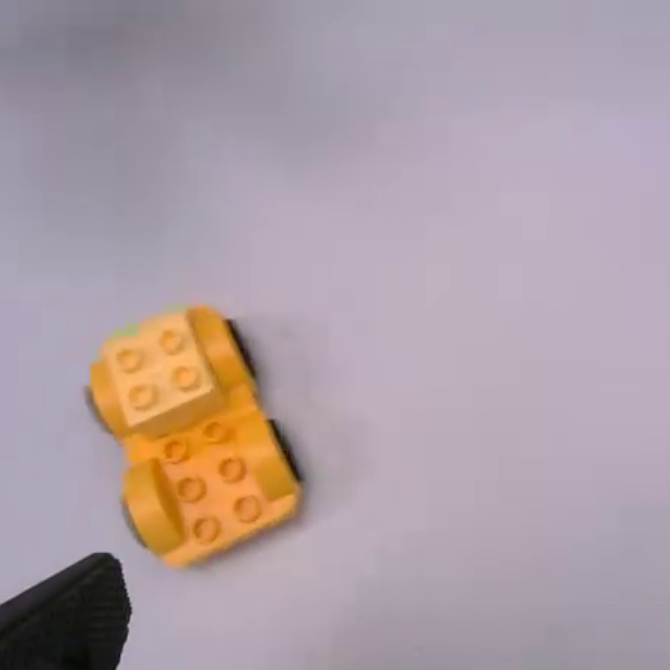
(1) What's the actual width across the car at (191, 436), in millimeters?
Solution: ~54 mm
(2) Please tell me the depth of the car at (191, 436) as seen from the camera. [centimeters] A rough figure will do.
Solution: ~22 cm
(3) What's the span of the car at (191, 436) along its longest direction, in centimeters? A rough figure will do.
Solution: ~9 cm
